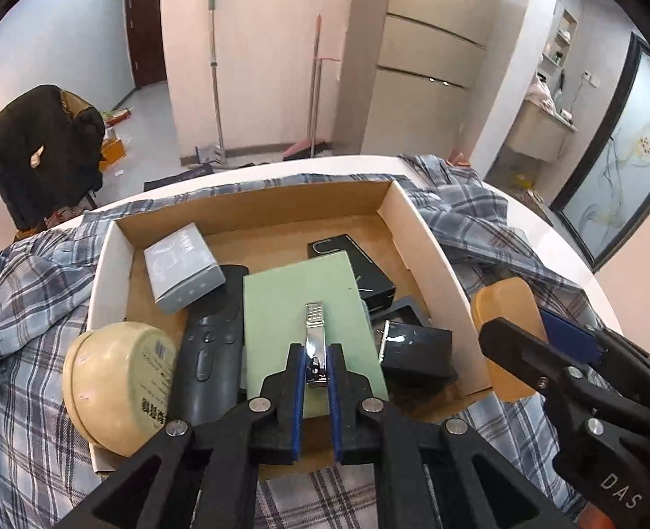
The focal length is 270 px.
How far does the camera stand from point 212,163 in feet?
4.825

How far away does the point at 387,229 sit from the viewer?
0.244m

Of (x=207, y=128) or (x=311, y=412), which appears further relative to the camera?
(x=207, y=128)

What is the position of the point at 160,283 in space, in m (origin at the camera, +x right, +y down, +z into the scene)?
(-0.104, 0.011, 0.150)

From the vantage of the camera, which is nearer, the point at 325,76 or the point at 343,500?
the point at 343,500

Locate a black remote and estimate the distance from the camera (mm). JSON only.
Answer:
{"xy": [209, 350], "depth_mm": 132}

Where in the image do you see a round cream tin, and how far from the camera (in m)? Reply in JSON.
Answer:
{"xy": [116, 377], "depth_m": 0.080}

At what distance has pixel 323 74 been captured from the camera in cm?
123.0

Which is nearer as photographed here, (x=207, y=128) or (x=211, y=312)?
(x=211, y=312)

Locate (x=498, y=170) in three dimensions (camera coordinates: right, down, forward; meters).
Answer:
(1.599, -0.890, 2.035)

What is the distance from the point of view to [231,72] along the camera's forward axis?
1.095 meters

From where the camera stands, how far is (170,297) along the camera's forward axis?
0.482ft

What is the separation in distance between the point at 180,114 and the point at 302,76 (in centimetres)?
69.9

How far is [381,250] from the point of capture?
0.230 metres

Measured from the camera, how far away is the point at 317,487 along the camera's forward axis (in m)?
0.122

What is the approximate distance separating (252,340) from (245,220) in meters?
0.109

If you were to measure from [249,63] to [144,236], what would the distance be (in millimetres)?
1375

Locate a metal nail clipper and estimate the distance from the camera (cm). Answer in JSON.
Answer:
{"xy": [314, 337], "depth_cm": 13.2}

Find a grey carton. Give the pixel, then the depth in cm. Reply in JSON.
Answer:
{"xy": [180, 266], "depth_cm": 15.8}

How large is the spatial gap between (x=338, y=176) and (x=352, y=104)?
114.6 cm

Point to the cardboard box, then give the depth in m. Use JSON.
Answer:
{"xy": [426, 257], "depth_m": 0.197}

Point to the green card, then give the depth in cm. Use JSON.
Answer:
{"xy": [289, 310], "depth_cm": 15.2}

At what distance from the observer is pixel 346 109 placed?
50.08 inches
